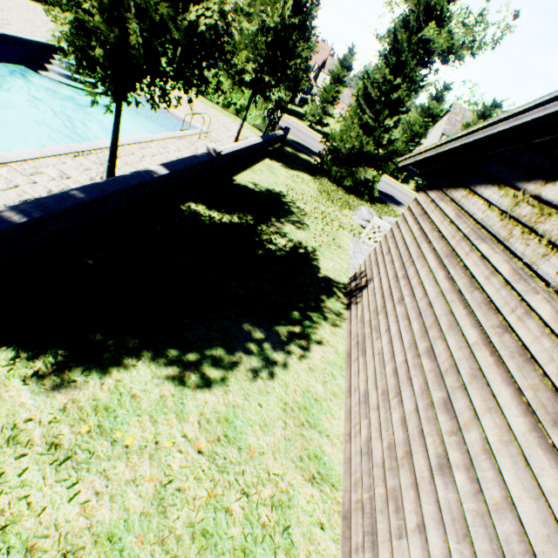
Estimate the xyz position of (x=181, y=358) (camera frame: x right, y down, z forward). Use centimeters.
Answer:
(-151, 124, 432)

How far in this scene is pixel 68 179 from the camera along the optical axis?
626 centimetres

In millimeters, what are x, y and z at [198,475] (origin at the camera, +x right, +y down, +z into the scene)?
(-959, 2337, 3316)

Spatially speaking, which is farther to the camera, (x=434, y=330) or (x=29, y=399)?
(x=434, y=330)

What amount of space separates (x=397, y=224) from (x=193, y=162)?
5986mm

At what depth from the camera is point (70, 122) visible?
11.7 m

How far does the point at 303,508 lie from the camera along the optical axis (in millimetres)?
3566

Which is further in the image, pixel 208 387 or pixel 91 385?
pixel 208 387

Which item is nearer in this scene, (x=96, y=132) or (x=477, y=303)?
(x=477, y=303)

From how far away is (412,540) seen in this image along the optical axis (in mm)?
2650

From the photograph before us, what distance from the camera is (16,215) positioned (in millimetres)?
3854

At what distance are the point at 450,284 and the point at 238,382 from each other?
3544 millimetres

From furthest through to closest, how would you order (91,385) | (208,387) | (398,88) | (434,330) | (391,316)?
(398,88) → (391,316) → (208,387) → (434,330) → (91,385)

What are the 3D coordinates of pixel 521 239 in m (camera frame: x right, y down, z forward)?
(2.87, -0.47, 3.30)

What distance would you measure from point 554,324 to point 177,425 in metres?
4.20

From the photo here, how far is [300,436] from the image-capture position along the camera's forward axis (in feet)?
14.0

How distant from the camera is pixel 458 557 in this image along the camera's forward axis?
2.24 metres

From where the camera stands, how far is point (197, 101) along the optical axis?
17.8 metres

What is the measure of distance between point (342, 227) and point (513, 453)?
1081cm

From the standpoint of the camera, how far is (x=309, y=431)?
441 cm

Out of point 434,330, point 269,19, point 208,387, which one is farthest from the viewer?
point 269,19

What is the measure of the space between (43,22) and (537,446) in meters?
24.7

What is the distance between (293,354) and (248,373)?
3.70ft
